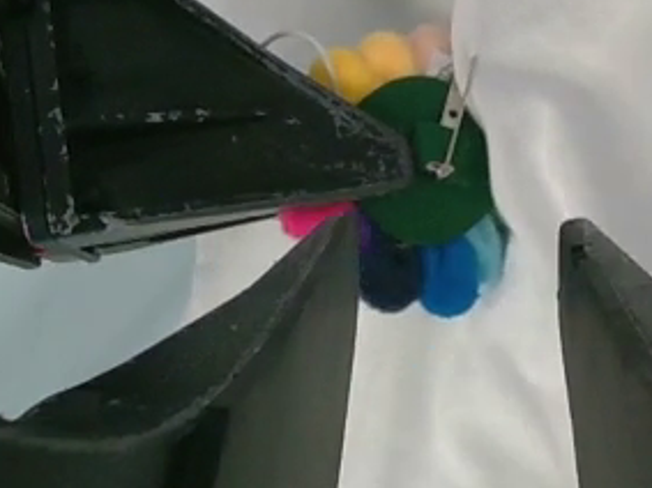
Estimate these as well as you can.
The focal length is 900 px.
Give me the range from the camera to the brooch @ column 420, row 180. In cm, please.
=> 22.6
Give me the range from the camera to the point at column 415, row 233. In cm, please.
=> 22.6
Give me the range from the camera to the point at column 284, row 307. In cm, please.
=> 10.4
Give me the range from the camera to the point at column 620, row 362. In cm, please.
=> 8.6
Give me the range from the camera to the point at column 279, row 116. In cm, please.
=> 21.6
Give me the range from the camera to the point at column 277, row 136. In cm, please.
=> 21.6
